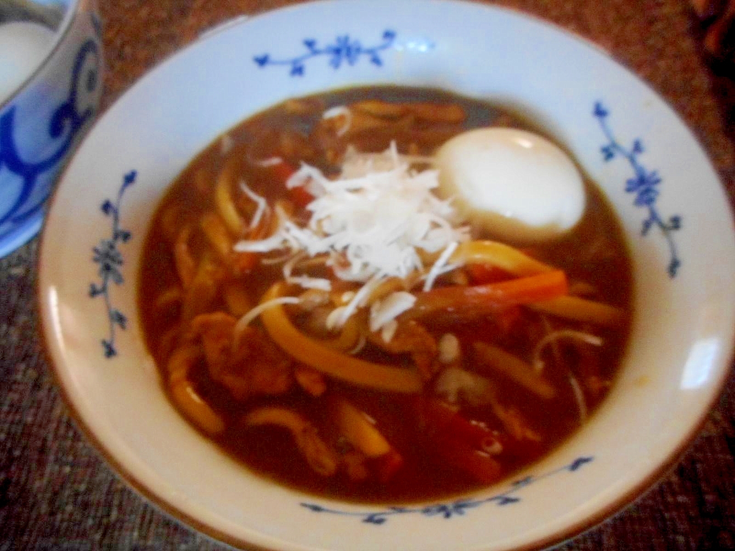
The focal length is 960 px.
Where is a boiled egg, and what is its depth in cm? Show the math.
Pixel: (511, 183)
Edge pixels: (436, 154), (583, 211)
Apparent size = √((583 - 436)² + (211 - 154)²) = 158 px
Actual size ≈ 5.2 cm
Distance from the camera = focal length · actual size / apparent size = 960 · 5.2 / 158 = 31.6 cm
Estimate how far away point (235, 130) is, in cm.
34.3
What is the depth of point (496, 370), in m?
0.29
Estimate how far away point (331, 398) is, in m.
0.28
